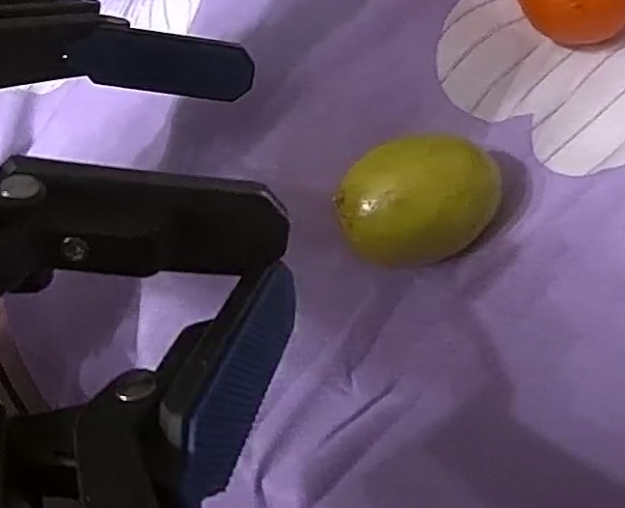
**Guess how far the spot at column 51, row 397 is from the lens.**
Approximately 22.4 centimetres.

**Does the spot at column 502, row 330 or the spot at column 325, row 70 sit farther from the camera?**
The spot at column 325, row 70 lies farther out.

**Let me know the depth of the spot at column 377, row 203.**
Around 14.9 centimetres.

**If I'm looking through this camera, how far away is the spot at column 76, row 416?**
8.3 centimetres.

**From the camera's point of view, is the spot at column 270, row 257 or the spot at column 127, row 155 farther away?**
The spot at column 127, row 155.

